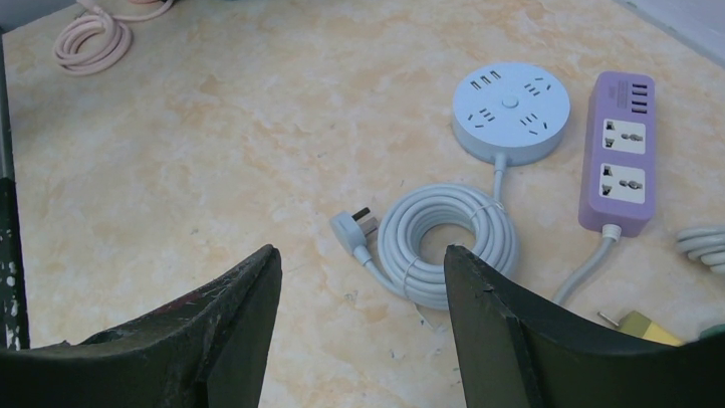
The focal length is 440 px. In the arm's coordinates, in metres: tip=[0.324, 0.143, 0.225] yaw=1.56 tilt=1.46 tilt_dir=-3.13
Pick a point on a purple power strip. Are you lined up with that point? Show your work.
Purple power strip: at (617, 187)
Where the gripper would land, going straight down: (400, 378)
Offset right in the image ≈ 0.182 m
Offset up in the image ≈ 0.134 m
Image right, in the arm's axes = (cos(yaw), sin(yaw)) = (cos(1.56), sin(1.56)) = (0.011, 1.000)
Image up, in the arm's axes = (-sin(yaw), cos(yaw)) = (-1.000, 0.011)
Move = offset right · image right + offset up · image up = 0.182 · (0.011, 1.000) + 0.134 · (-1.000, 0.011) = (-0.132, 0.183) m
New position = tip + move = (0.324, 0.143) + (-0.132, 0.183) = (0.192, 0.326) m
Distance to move = √((-0.132)² + 0.183²) = 0.226 m
Lined up (within 0.02 m)? 0.226 ≥ 0.02, so no
